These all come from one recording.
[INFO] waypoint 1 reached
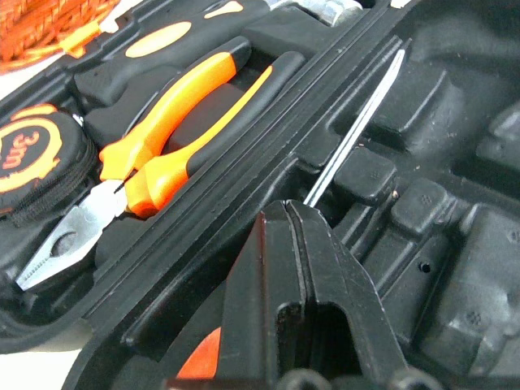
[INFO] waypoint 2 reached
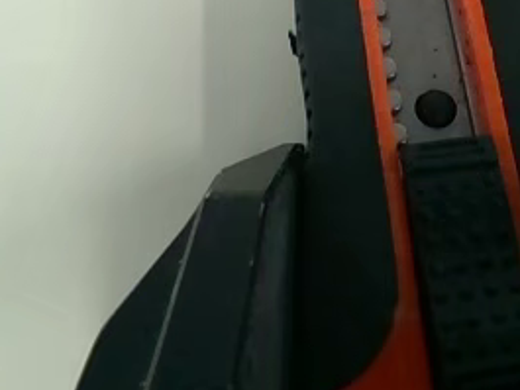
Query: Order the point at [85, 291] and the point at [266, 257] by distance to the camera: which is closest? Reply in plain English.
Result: Comparing the point at [85, 291] and the point at [266, 257], the smaller distance from the camera belongs to the point at [266, 257].
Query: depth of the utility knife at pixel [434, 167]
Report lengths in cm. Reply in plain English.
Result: The utility knife at pixel [434, 167] sits 8.6 centimeters from the camera.
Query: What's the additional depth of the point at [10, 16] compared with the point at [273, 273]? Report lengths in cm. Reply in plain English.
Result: Along the optical axis, the point at [10, 16] is offset behind the point at [273, 273] by 4.3 centimeters.
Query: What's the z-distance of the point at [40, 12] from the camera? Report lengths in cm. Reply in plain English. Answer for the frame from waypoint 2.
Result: In camera coordinates, the point at [40, 12] has a depth of 11.8 centimeters.
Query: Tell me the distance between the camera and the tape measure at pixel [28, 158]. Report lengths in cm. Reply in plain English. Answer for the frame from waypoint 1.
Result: Seen from the camera, the tape measure at pixel [28, 158] lies at a depth of 12.5 centimeters.
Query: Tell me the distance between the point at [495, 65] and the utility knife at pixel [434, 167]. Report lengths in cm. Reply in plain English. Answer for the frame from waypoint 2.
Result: The vector from the point at [495, 65] to the utility knife at pixel [434, 167] has a length of 1.6 centimeters.
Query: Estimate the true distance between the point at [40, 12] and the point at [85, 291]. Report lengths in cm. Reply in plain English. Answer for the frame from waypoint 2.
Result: As the crow flies, the point at [40, 12] to the point at [85, 291] is 4.3 centimeters.
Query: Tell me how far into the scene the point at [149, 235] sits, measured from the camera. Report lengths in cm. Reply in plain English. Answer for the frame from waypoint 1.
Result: In camera coordinates, the point at [149, 235] has a depth of 9.6 centimeters.
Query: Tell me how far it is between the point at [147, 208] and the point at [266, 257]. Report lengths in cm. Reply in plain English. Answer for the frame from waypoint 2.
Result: The Euclidean distance from the point at [147, 208] to the point at [266, 257] measures 3.5 centimeters.
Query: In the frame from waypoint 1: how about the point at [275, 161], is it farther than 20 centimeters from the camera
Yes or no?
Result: no
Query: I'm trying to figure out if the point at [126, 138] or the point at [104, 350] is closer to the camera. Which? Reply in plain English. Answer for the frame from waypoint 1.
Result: For the point at [126, 138] versus the point at [104, 350], closer to the camera is the point at [104, 350].
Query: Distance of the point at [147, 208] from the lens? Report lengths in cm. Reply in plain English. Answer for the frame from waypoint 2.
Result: The point at [147, 208] is at a depth of 10.5 centimeters.
